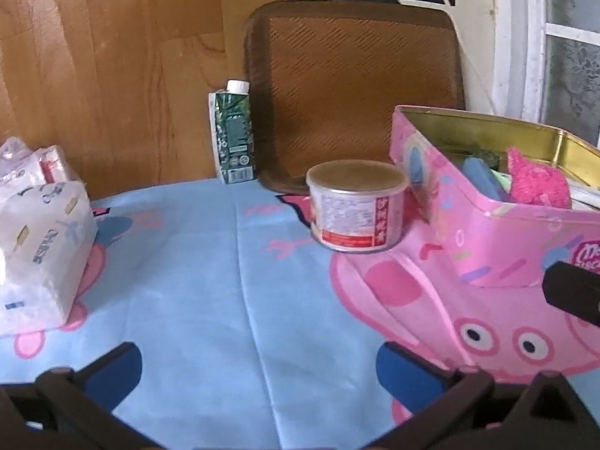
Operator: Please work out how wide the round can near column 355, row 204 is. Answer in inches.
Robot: 2.9
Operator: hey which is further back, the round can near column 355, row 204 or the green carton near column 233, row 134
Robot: green carton
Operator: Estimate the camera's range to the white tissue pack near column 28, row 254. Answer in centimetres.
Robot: 22.7
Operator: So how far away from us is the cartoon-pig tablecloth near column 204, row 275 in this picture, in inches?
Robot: 11.1
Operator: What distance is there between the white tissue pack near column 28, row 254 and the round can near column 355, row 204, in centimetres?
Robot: 24.0
